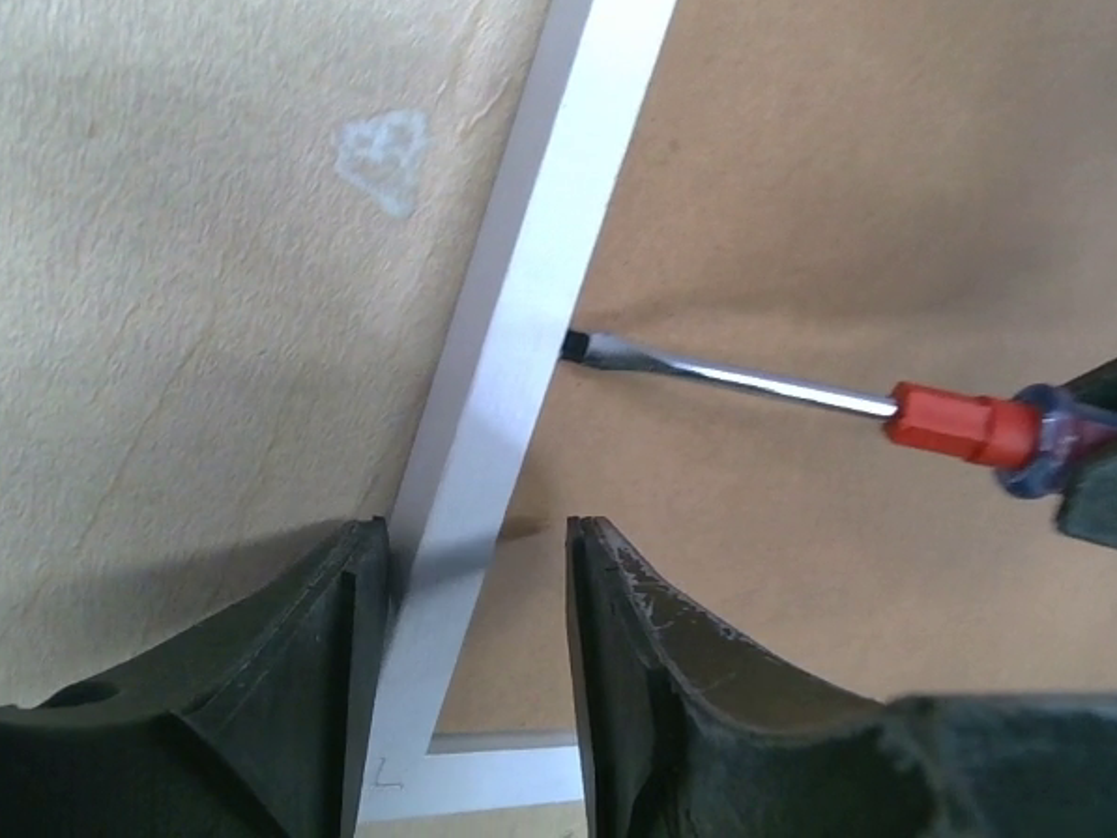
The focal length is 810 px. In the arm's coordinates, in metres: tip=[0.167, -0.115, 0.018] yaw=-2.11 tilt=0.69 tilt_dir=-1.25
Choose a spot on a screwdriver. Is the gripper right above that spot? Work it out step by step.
Screwdriver: pixel (1026, 434)
Spot straight below the gripper: (475, 527)
Gap right in the image ≈ 0.076 m
Gap up in the image ≈ 0.022 m
Image right, in the arm's axes = (cos(yaw), sin(yaw)) = (cos(-2.11), sin(-2.11)) = (-0.513, -0.858)
Image up, in the arm's axes = (-sin(yaw), cos(yaw)) = (0.858, -0.513)
Move = gap right * image right + gap up * image up = 0.076 * (-0.513, -0.858) + 0.022 * (0.858, -0.513) = (-0.020, -0.076) m
Goal = tip + move = (0.167, -0.115) + (-0.020, -0.076) = (0.147, -0.191) m
Length of the move = sqrt((-0.020)^2 + (-0.076)^2) = 0.079 m
Lined up (within 0.02 m)? 0.079 >= 0.02, so no
